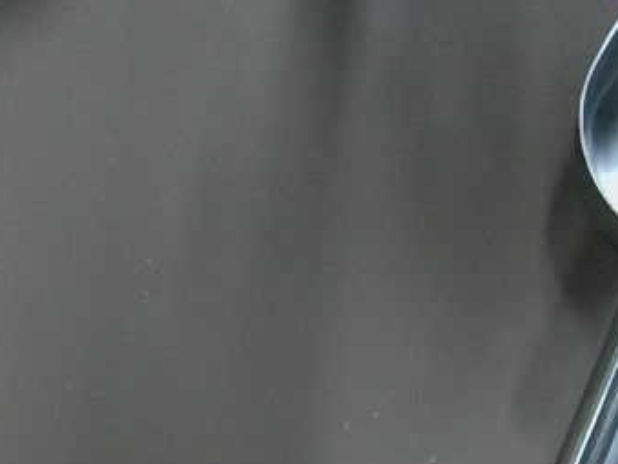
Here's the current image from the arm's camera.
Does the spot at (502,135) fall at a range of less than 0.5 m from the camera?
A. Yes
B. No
A. Yes
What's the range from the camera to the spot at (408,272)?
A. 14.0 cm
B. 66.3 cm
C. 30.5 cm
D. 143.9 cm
C. 30.5 cm
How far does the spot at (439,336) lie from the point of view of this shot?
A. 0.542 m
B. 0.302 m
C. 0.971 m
B. 0.302 m
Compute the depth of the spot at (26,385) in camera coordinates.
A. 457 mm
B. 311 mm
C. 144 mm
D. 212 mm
B. 311 mm
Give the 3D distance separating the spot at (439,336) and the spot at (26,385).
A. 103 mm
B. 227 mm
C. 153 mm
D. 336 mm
C. 153 mm
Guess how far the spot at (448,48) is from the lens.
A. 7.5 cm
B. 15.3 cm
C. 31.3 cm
C. 31.3 cm
